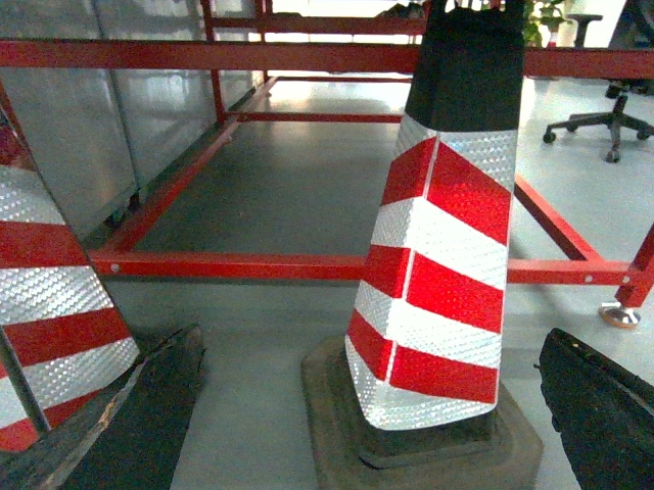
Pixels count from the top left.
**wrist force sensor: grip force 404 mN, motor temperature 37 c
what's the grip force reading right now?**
the grip force is 404 mN.

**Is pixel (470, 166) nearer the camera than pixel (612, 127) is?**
Yes.

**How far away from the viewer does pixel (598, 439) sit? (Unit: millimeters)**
79

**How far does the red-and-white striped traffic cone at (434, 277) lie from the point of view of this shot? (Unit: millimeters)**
494

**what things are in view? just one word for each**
cones, frame, floor, chair, gripper

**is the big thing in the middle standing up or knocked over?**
standing up

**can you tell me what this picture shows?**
a red and white striped cone with a dark top and base stands on a grey floor in front of a red metal frame, with part of another striped one at the left.

